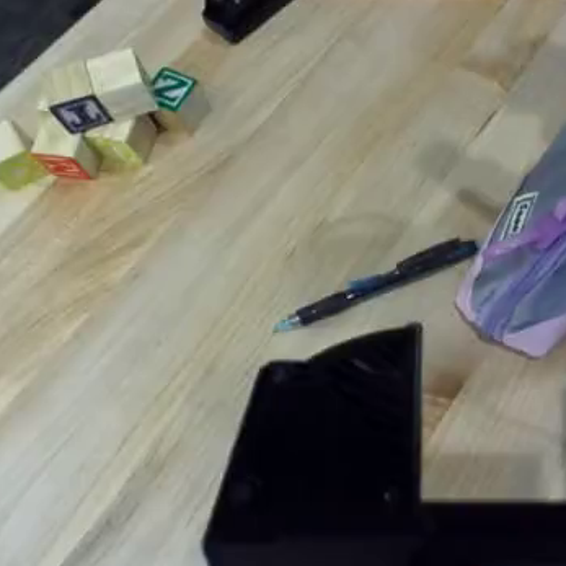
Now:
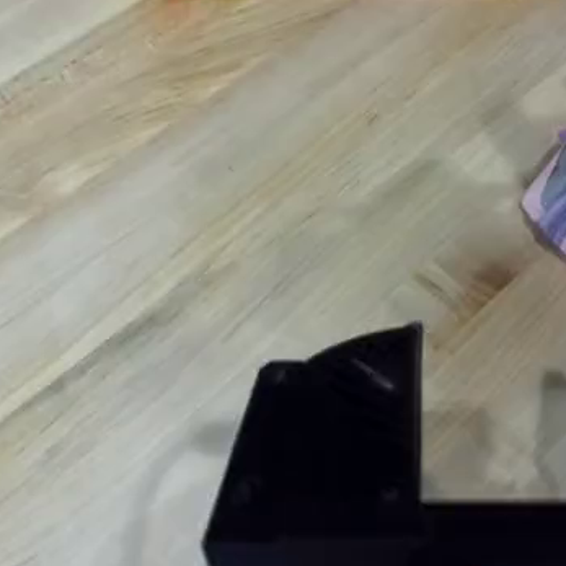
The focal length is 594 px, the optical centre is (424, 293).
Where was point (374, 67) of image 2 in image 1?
[281, 203]
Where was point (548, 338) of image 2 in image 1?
[515, 435]
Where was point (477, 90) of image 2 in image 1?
[386, 199]
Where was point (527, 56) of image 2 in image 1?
[428, 152]
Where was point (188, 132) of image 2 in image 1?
[110, 318]
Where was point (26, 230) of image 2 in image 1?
out of view
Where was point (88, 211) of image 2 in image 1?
[25, 425]
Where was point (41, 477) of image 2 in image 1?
out of view
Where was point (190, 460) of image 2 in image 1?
out of view
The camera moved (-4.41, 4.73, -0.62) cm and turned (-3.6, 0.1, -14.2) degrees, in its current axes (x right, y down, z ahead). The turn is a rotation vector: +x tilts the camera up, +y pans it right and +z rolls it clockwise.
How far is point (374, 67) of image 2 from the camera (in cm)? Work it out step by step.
Match in image 1: (281, 203)
Lens distortion: small
Corrected for the turn = (281, 203) rotated by (3.6, -0.1, 14.2) degrees = (309, 132)
Shift in x = 309 − 374 = -65 px
Pixels from centre = 309 − 424 = -115 px
Depth = (focal length × move right − pixels from centre × move ahead) ÷ shift = (594 × (-4.41) − (-115) × (-0.62)) ÷ (-65) = (-2619.54 − 71.3) ÷ (-65) = -2690.84 ÷ (-65) = 41.4 cm
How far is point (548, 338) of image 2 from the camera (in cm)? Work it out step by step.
Match in image 1: (515, 435)
Lens distortion: small
Corrected for the turn = (515, 435) rotated by (3.6, -0.1, 14.2) degrees = (480, 414)
Shift in y = 414 − 338 = 76 px
Pixels from centre = 414 − 293 = 121 px
Depth = (focal length × move down − pixels from centre × move ahead) ÷ shift = (594 × 4.73 − 121 × (-0.62)) ÷ 76 = (2809.62 − (-75.02)) ÷ 76 = 2884.64 ÷ 76 = 38.0 cm
